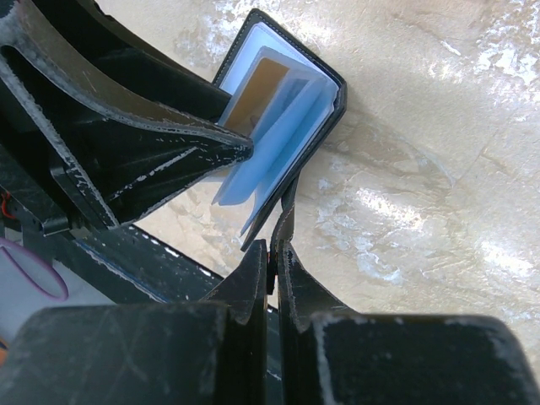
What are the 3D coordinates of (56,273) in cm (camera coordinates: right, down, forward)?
(-29.3, 8.8, 43.6)

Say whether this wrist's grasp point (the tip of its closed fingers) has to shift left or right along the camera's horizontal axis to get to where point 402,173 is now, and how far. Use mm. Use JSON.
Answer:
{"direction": "right", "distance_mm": 83}

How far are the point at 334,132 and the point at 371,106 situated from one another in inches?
1.15

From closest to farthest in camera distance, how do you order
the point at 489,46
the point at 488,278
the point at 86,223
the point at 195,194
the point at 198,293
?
the point at 86,223, the point at 489,46, the point at 488,278, the point at 195,194, the point at 198,293

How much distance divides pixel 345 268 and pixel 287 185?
0.354ft

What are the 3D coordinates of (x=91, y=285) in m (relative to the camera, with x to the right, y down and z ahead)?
(-0.229, 0.096, 0.406)

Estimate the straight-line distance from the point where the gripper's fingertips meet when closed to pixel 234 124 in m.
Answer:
0.070

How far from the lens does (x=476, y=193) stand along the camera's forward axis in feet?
0.649

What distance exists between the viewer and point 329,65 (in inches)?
8.52

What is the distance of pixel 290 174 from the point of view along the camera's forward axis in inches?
6.72

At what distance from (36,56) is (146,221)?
273 mm

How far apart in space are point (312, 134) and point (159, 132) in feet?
0.243

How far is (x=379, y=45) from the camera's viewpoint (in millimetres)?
200

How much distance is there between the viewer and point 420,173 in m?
0.209

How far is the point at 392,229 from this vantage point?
0.227m

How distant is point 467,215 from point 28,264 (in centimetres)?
55.0

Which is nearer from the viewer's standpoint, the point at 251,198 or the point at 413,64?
the point at 413,64

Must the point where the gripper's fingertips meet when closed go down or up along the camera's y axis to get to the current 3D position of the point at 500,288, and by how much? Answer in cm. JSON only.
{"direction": "down", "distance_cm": 3.3}

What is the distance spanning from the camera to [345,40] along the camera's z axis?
20.8cm

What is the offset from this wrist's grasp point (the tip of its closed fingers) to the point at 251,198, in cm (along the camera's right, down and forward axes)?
(-1.9, -2.5, 12.2)

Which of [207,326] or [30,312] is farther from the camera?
[30,312]

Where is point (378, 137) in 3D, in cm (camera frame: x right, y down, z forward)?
(6.6, -4.6, 21.5)

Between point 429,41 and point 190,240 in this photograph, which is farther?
point 190,240

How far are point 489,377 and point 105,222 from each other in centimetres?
15.1

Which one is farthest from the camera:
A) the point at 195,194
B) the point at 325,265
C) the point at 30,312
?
the point at 30,312

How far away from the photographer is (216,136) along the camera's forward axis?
154 millimetres

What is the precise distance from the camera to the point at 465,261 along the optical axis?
8.31 inches
